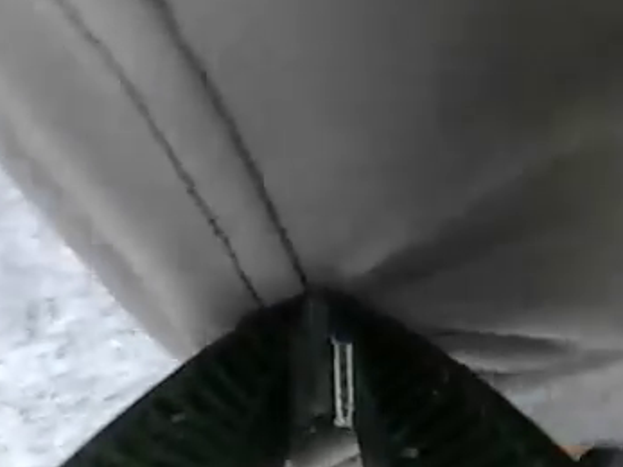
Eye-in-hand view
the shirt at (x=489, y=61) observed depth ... 95 millimeters
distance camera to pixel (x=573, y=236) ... 117 millimeters
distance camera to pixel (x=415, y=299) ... 123 millimeters
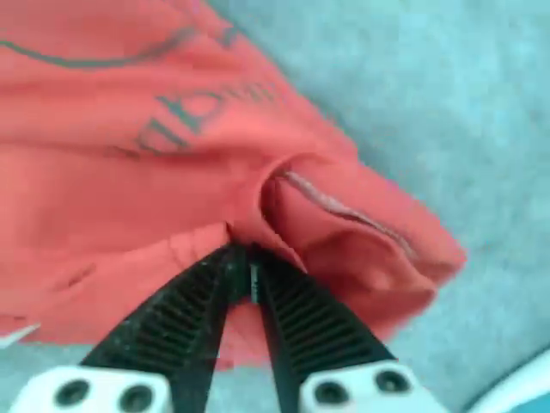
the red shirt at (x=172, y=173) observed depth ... 140 millimeters
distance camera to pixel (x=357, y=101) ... 134 millimeters
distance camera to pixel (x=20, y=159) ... 141 millimeters
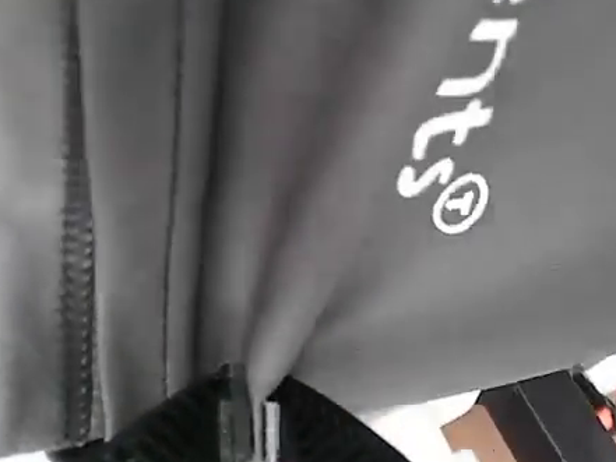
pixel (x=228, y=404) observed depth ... 115 millimeters
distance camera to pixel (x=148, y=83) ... 85 millimeters
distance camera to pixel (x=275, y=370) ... 127 millimeters
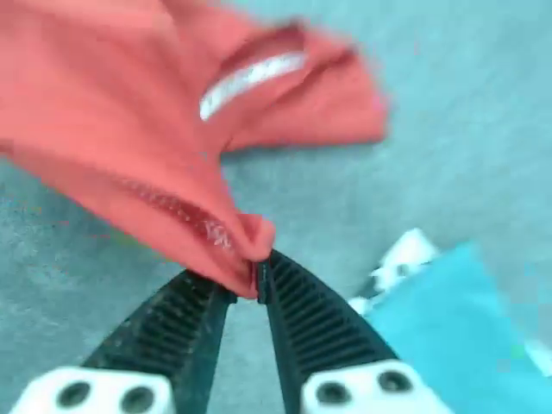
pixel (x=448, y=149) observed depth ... 319 millimeters
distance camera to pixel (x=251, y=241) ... 128 millimeters
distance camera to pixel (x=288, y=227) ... 299 millimeters
